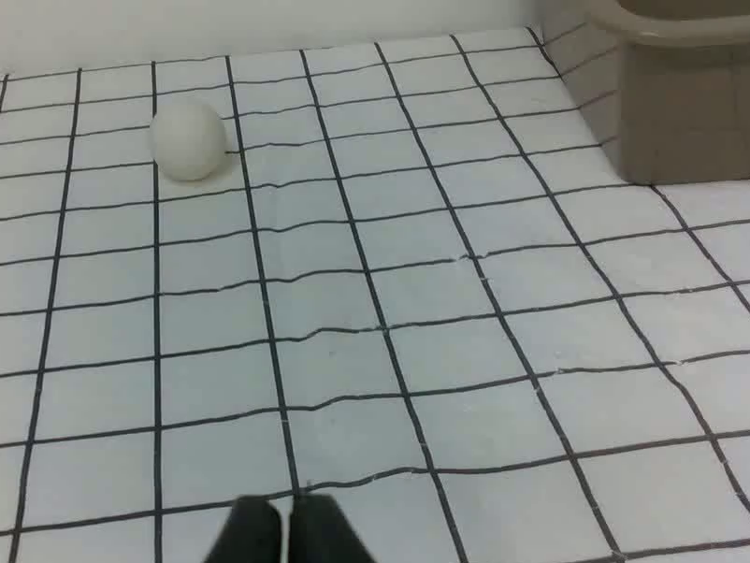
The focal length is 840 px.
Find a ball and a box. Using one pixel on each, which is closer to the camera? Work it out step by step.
Ball: pixel (189, 139), depth ~ 42.3 cm
Box: pixel (720, 122), depth ~ 36.2 cm
Compare the depths: 36.2 < 42.3
Closer: box
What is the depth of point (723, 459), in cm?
28.6
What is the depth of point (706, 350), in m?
0.32
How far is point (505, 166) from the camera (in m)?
0.43
